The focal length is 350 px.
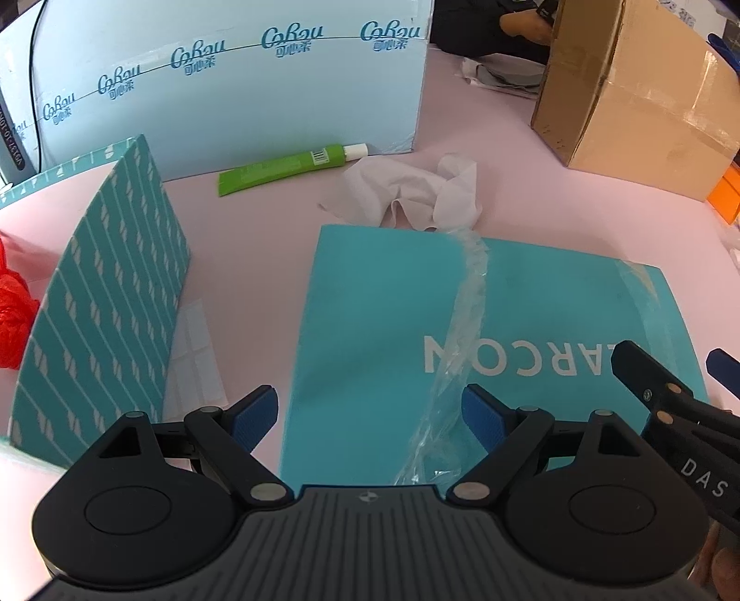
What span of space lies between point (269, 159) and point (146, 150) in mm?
166

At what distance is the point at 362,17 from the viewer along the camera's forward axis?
0.214 metres

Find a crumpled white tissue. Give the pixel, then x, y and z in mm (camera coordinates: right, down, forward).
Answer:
[416,192], at (42, -103, 286)

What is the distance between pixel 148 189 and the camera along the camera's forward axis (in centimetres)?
18.1

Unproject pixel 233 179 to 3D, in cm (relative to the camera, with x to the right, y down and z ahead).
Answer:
(-13.4, -13.0, 30.7)

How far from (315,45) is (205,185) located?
0.584 ft

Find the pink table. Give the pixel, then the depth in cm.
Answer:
[259, 241], 26.9 cm

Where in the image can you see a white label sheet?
(197, 361)

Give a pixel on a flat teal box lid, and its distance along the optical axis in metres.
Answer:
[407, 324], 0.193 metres

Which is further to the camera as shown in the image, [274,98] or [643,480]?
[274,98]

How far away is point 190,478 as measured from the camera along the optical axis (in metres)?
0.059

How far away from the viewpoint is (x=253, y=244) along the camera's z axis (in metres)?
0.267

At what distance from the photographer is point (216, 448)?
75mm

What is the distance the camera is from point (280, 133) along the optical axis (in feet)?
0.988

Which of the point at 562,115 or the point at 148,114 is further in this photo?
the point at 562,115

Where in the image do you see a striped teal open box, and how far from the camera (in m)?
(97, 296), 0.131 m

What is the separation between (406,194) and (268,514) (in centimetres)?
27.5

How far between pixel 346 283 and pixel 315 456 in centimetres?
10.3

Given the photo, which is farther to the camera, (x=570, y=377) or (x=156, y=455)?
(x=570, y=377)

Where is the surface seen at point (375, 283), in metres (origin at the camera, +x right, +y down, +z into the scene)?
(0.005, -0.016, 0.209)

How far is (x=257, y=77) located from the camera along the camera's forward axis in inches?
9.71

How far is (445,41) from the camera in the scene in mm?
625

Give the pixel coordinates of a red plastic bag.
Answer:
(12, 315)
